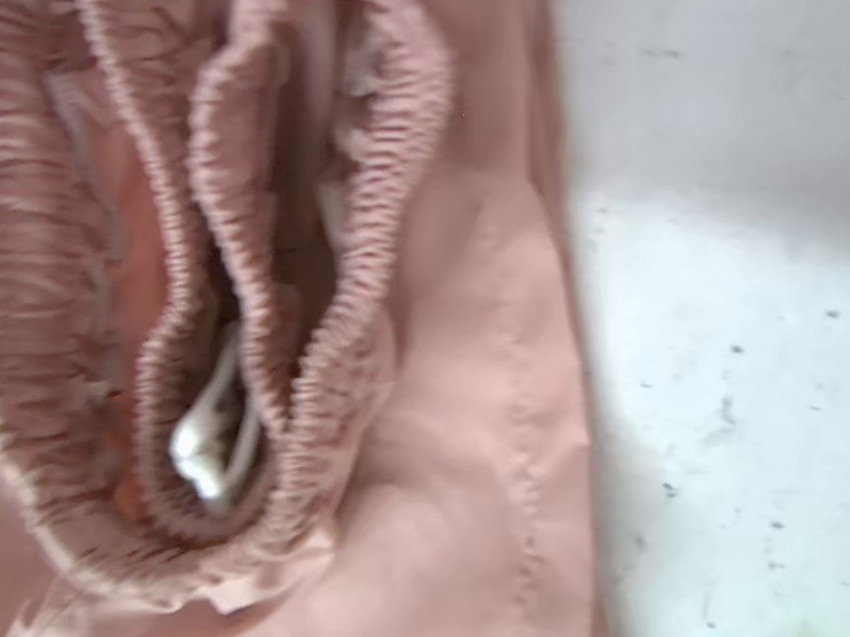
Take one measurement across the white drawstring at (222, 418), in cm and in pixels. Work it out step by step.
Physical span ≈ 1.7 cm
Endpoints: (194, 404), (260, 437)
Span in pixels = sqrt((260 - 194)^2 + (437 - 404)^2) = 74 px
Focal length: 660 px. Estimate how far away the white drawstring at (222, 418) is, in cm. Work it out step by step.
Distance from the camera = focal length * physical span / span in pixels = 660 * 1.7 / 74 = 15.2 cm
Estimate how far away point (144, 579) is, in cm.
13.7
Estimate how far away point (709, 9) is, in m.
0.167
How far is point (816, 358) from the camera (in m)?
0.164
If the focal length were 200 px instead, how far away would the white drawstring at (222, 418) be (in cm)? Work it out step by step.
Distance from the camera = focal length * physical span / span in pixels = 200 * 1.7 / 74 = 4.6 cm
